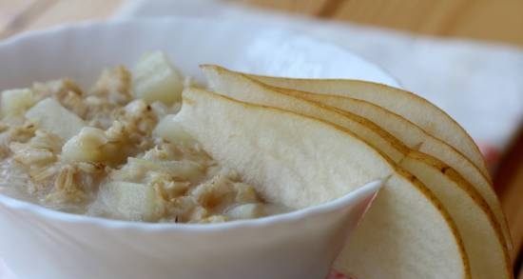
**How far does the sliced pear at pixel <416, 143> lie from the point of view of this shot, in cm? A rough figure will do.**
Maybe 32 cm.

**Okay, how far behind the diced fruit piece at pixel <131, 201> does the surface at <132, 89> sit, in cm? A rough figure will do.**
My estimate is 8 cm.

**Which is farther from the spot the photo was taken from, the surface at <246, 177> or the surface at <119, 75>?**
I think the surface at <119, 75>.

